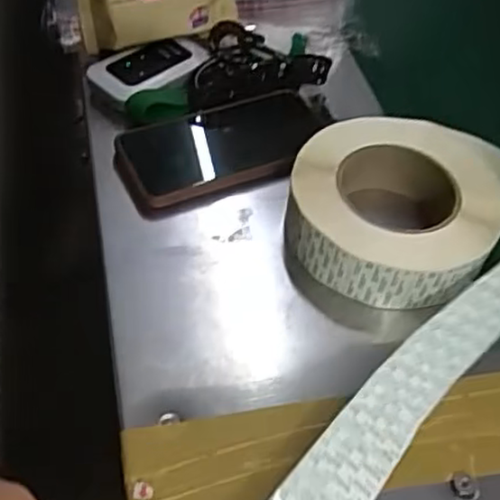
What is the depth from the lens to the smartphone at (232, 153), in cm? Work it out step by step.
Edge pixels: (119, 173), (325, 122)
Physical span parallel to the image plane: about 16.2 cm
Span in pixels = sqrt((325 - 119)^2 + (173 - 122)^2) = 212 px
Focal length: about 660 px
Depth = focal length * physical span / span in pixels = 660 * 16.2 / 212 = 50.4 cm
